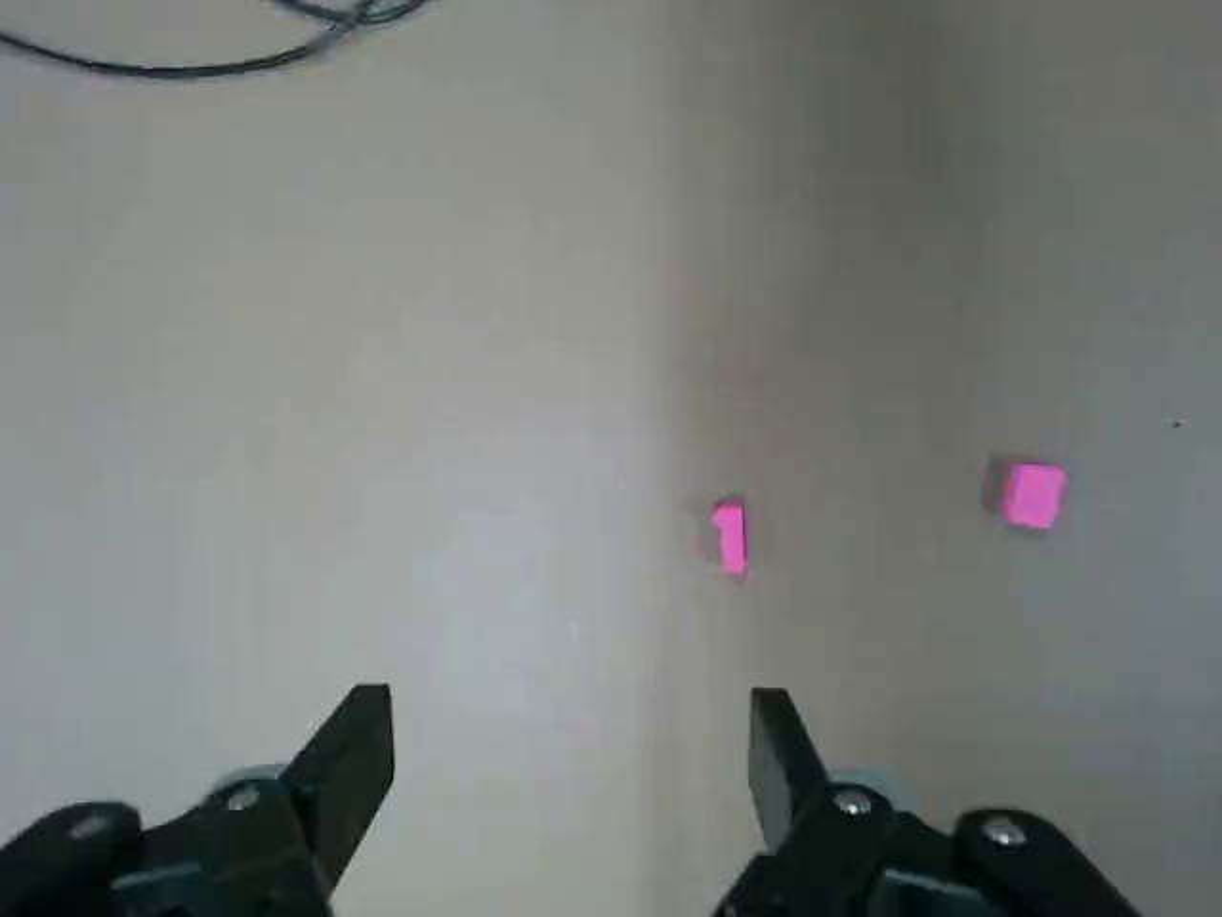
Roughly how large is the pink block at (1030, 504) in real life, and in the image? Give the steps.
True span ≈ 3.4 cm
Edges: (1027, 527), (1038, 464)
Span in pixels = sqrt((1038 - 1027)^2 + (527 - 464)^2) = 64 px
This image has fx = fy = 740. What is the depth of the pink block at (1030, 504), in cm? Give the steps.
Depth = focal length * true span / span in pixels = 740 * 3.4 / 64 = 39.3 cm
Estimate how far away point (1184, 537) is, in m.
0.404
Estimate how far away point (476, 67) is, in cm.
39.9
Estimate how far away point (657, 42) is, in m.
0.390
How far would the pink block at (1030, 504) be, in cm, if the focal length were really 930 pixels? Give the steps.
Depth = focal length * true span / span in pixels = 930 * 3.4 / 64 = 49.4 cm
